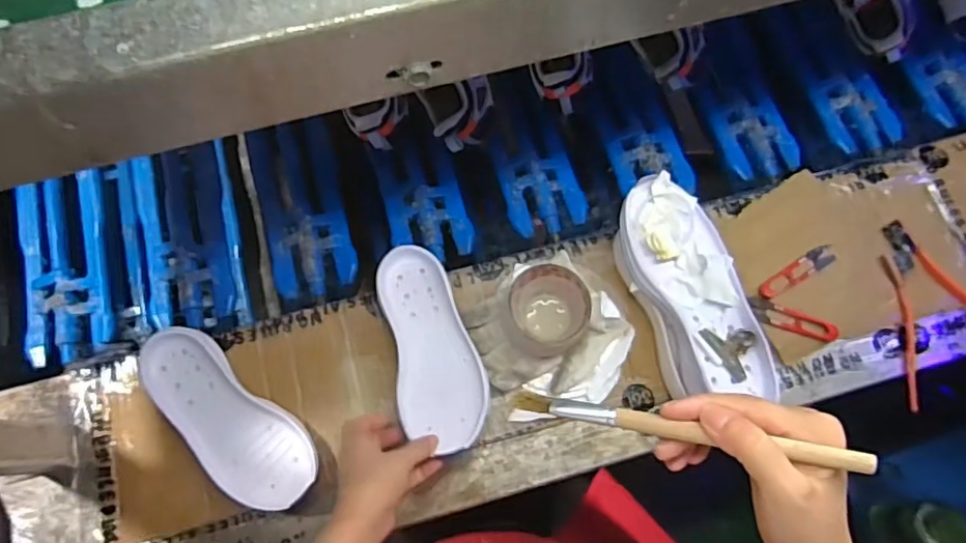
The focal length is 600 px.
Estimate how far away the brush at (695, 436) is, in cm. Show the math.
Edges: (511, 400), (878, 466)
Physical size across the line of sight ≈ 21.3 cm
Size in pixels = √((878 - 511)² + (466 - 400)²) = 373 px
Distance = focal length · physical size / size in pixels = 600 · 21.3 / 373 = 34.3 cm
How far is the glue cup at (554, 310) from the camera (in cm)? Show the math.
Edges: (549, 263), (549, 356)
Physical size across the line of sight ≈ 9.5 cm
Size in pixels = 356 - 263 = 93 px
Distance = focal length · physical size / size in pixels = 600 · 9.5 / 93 = 61.3 cm
